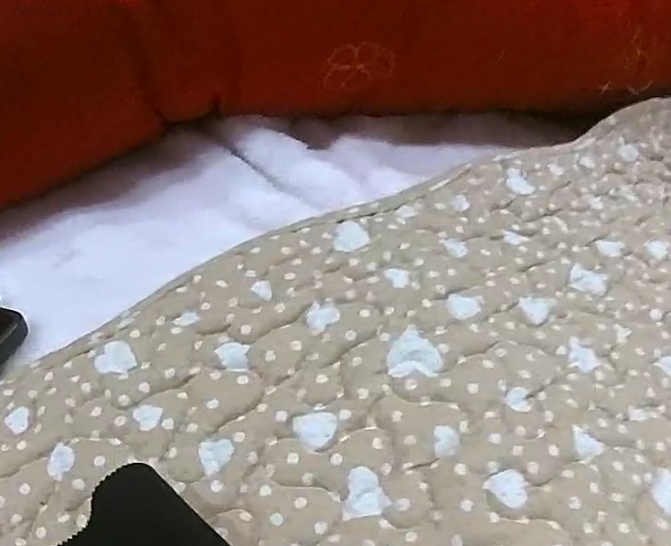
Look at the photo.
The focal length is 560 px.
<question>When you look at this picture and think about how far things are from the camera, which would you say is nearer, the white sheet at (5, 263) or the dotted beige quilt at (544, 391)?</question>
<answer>The dotted beige quilt.</answer>
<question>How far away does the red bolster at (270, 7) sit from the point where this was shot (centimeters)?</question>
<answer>Around 23.7 cm.</answer>
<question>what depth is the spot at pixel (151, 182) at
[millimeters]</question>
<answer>Around 275 mm.</answer>
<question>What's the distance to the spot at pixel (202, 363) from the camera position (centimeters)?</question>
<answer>Around 17.5 cm.</answer>
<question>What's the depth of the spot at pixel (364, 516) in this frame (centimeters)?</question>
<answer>Around 13.7 cm.</answer>
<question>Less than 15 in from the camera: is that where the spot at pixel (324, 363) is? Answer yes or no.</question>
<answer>Yes.</answer>
